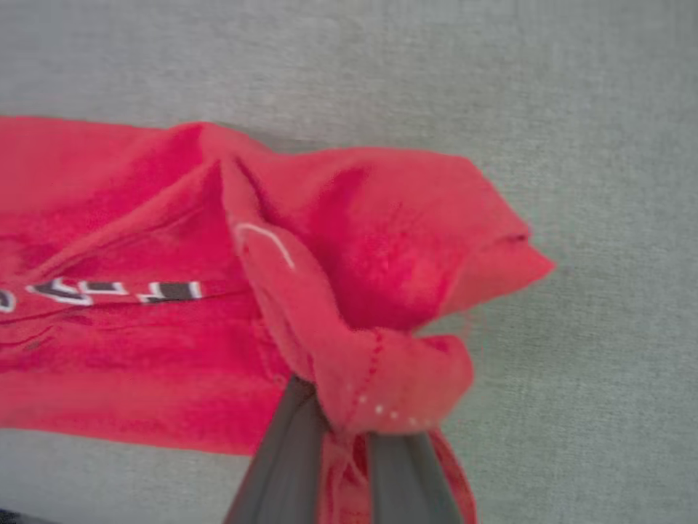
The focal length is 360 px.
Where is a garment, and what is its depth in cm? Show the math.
Position in the image: (133, 270)
Edges: (180, 447), (221, 128)
Span in pixels = √((221 − 180)² + (447 − 128)²) = 322 px
True span ≈ 13.7 cm
Depth = focal length × true span ÷ span in pixels = 360 × 13.7 ÷ 322 = 15.3 cm
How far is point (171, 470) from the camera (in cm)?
17.3
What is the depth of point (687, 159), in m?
0.145
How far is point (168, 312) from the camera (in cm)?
15.0
